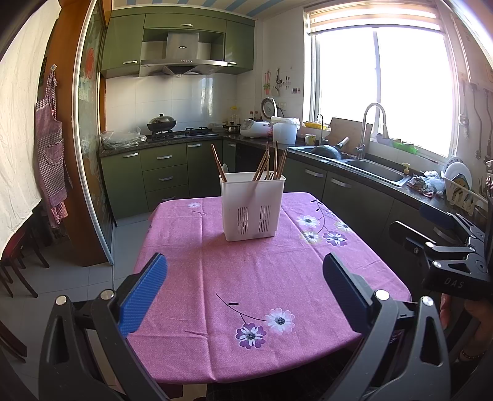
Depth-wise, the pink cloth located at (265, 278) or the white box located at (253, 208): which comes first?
That's the pink cloth.

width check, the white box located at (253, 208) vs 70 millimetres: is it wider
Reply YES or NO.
YES.

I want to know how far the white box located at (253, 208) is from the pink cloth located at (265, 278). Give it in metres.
0.158 metres

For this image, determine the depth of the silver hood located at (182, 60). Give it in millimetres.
Roughly 1431 millimetres from the viewpoint.

